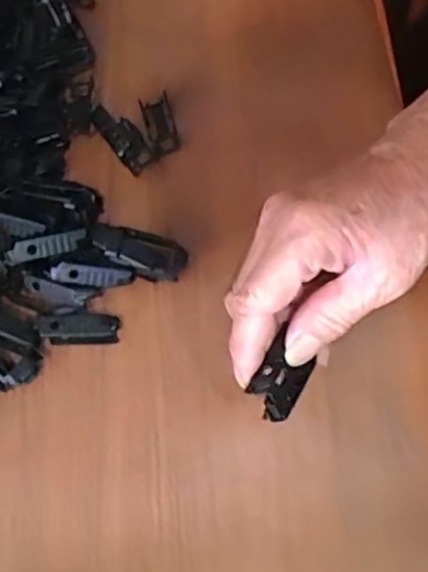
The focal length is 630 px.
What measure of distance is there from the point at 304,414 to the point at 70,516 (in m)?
0.129

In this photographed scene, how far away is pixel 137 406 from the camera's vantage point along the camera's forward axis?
0.335m

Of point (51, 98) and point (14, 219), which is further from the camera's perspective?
point (51, 98)

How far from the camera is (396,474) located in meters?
0.314

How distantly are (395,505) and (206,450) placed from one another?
0.295ft

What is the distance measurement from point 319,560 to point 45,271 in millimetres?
201

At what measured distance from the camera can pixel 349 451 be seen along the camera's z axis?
318mm

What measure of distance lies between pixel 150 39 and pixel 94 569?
0.345 m

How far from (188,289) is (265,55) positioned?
21.4cm

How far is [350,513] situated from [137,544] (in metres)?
0.101

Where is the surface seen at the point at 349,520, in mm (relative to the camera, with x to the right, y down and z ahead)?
(61, 108, 306)

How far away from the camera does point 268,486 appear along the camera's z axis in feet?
1.032

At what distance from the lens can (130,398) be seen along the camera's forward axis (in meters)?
0.339

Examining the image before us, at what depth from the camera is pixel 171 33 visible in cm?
45.2

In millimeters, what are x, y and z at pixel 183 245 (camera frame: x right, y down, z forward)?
(-19, -24, 373)

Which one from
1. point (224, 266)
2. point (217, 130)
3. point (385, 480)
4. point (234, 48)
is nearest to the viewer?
point (385, 480)

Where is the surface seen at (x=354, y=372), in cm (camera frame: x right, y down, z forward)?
(6.9, 4.3, 33.0)

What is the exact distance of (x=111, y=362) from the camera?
353 mm

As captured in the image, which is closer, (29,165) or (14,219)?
(14,219)

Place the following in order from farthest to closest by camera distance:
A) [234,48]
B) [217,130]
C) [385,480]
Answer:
[234,48]
[217,130]
[385,480]

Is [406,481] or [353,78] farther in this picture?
[353,78]

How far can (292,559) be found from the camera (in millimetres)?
300

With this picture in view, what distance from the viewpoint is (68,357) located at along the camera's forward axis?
0.358 meters
